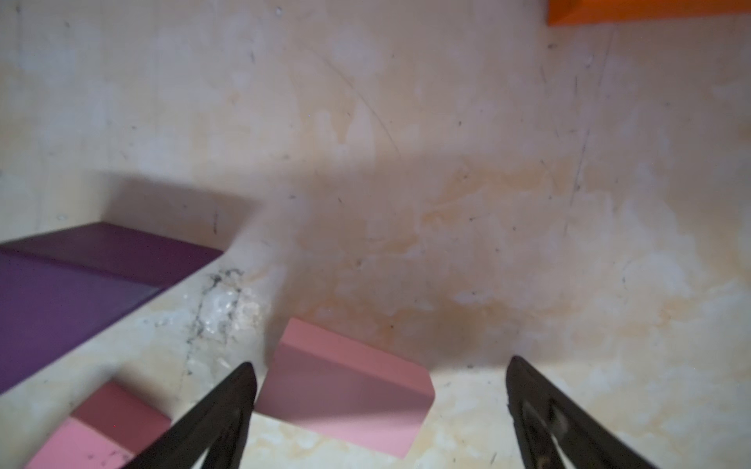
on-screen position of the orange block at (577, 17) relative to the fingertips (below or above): above
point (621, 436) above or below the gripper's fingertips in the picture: below
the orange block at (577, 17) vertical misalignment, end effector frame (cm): up by 11
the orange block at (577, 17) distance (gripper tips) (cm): 13
